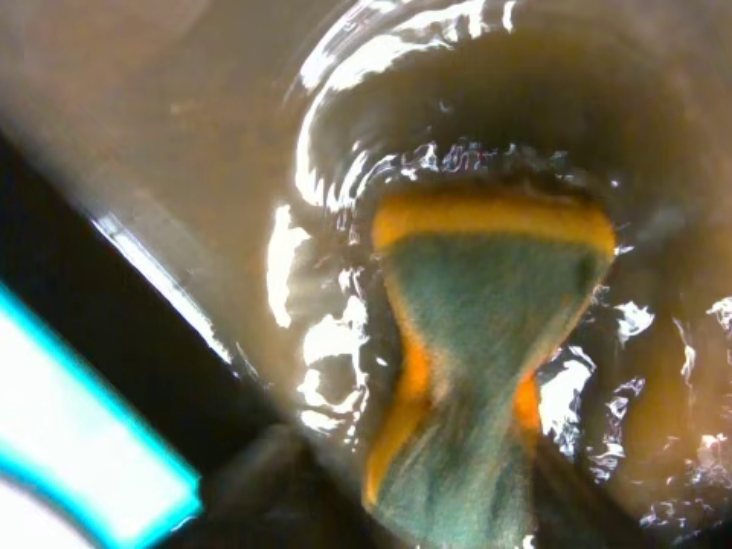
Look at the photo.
the point at x=227, y=52 depth estimate (cm): 13
larger camera distance the point at x=284, y=112 or the yellow-green sponge near x=484, y=330: point at x=284, y=112
the point at x=227, y=313 range from camera (cm): 15
